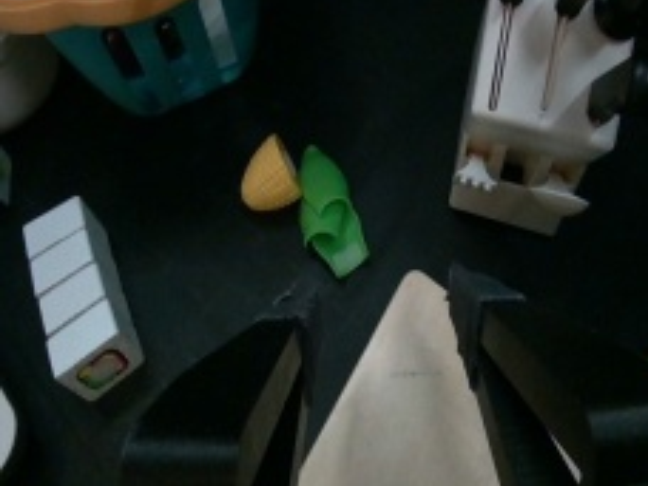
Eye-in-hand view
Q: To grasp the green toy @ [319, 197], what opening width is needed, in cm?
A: around 3.6 cm
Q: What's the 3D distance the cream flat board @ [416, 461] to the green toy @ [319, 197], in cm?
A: around 17.1 cm
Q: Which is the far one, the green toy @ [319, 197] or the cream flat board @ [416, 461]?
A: the green toy
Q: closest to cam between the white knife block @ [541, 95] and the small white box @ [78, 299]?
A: the white knife block
